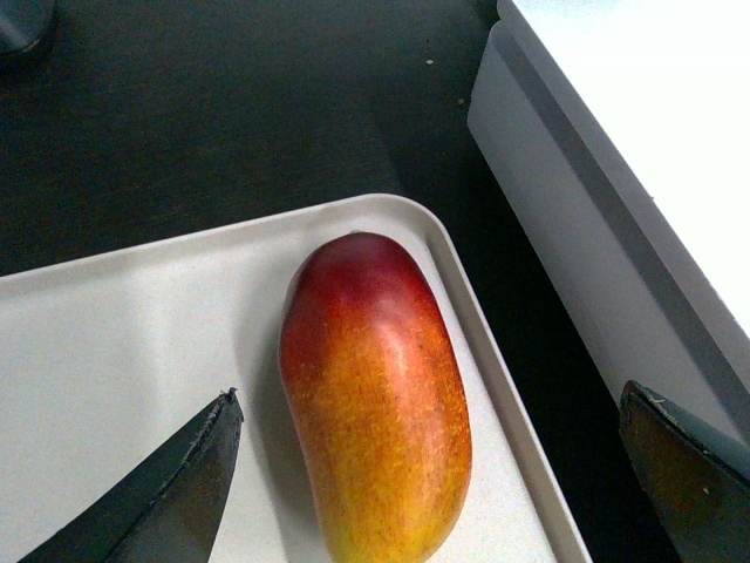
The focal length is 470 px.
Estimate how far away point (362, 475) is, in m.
0.13
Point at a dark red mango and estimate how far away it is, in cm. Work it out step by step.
Pixel: (375, 399)
Edges: (294, 423), (460, 379)
Size in pixels = sqrt((460 - 294)^2 + (423 - 379)^2) = 172 px
Real size ≈ 5.5 cm
Distance from the camera = focal length * real size / size in pixels = 470 * 5.5 / 172 = 15.0 cm
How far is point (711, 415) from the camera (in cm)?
12.9
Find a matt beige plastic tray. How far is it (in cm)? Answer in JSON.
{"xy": [107, 352], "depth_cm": 20.1}
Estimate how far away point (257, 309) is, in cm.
21.1
